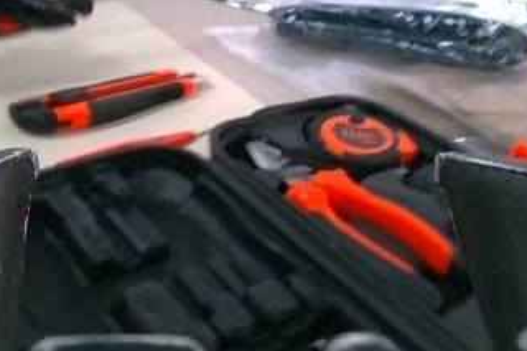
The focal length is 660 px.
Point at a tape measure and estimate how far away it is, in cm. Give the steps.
Location: (346, 134)
Opposite edges: (317, 118), (408, 164)
Apparent size = sqrt((408 - 317)^2 + (164 - 118)^2) = 102 px
True size ≈ 6.8 cm
Distance = focal length * true size / apparent size = 660 * 6.8 / 102 = 44.0 cm
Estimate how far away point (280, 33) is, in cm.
62.3
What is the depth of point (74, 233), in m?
0.342
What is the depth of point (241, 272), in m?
0.325
